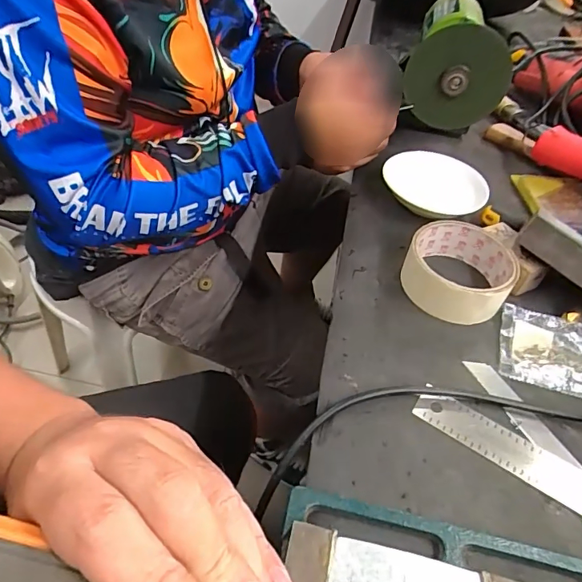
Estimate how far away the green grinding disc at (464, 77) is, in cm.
47.6
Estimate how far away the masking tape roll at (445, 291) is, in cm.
37.9
